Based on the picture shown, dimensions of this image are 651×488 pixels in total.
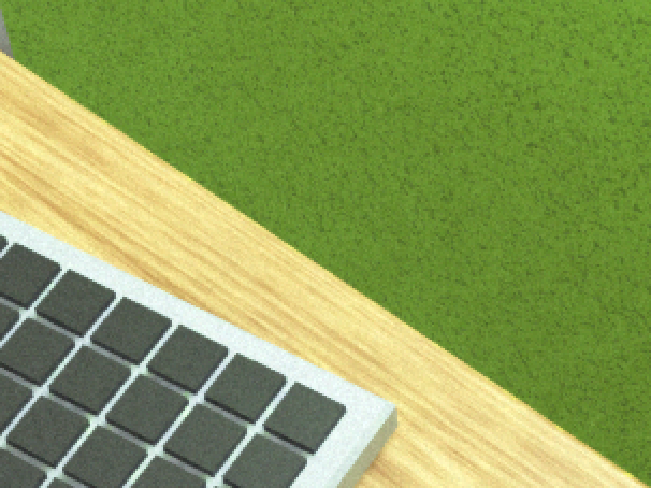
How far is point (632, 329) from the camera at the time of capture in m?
1.02

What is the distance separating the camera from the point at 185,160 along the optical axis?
122.3cm

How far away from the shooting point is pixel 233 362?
65.4 centimetres

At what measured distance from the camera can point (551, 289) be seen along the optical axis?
104.6 cm

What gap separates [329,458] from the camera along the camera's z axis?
2.086 ft
